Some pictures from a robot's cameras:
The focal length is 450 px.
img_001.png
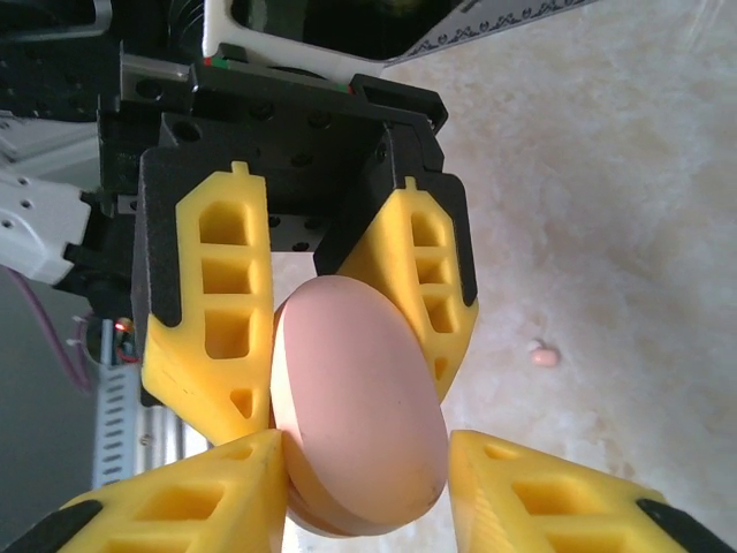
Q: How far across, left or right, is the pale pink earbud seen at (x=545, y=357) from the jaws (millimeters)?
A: Right: 147 mm
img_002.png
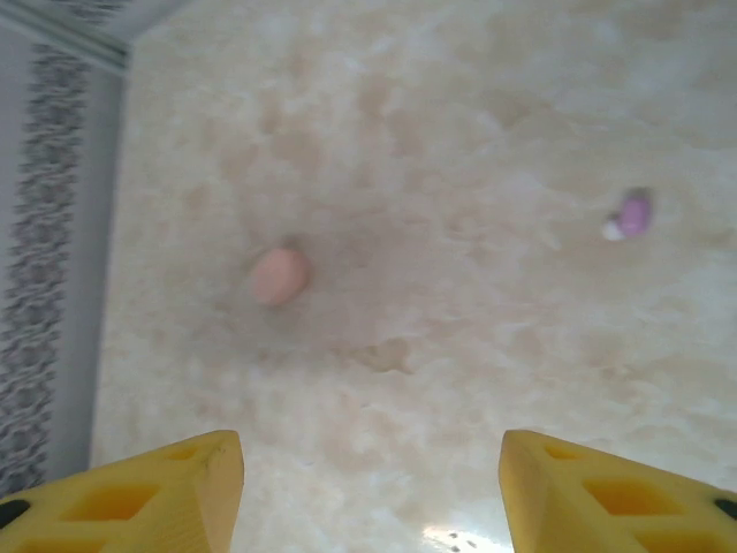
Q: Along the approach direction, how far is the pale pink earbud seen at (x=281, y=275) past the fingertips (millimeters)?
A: 292 mm
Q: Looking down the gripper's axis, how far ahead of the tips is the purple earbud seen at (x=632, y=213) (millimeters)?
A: 176 mm
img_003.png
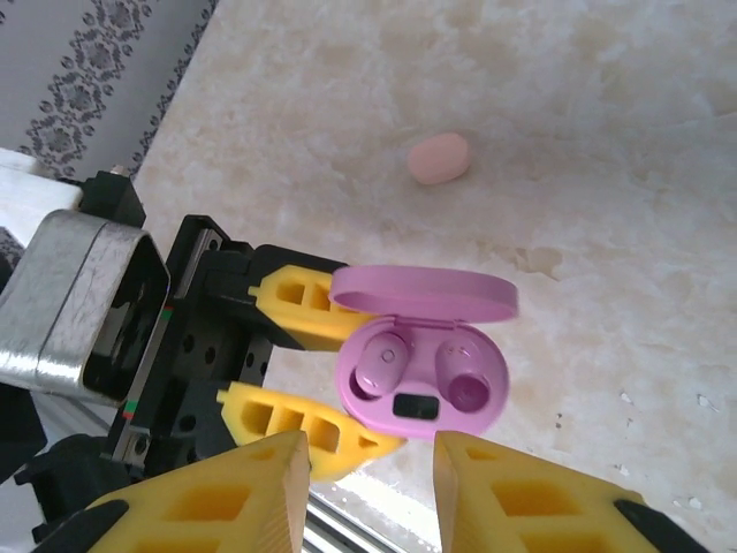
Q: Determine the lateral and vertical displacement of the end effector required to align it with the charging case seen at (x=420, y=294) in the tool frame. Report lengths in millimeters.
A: Right: 15 mm and up: 12 mm
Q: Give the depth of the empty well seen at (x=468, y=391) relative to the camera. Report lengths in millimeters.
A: 150 mm
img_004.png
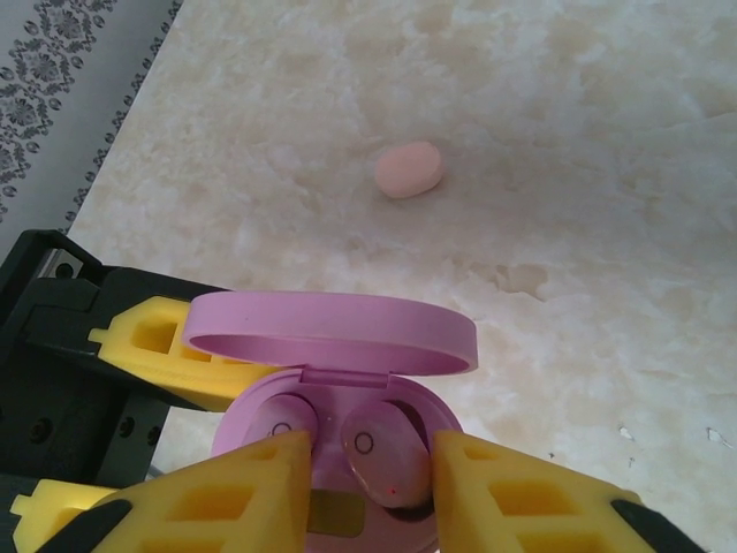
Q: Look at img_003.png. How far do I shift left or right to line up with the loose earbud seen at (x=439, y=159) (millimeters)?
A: Right: 67 mm
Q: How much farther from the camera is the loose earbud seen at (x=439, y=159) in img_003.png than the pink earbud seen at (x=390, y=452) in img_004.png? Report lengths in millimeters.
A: 331 mm
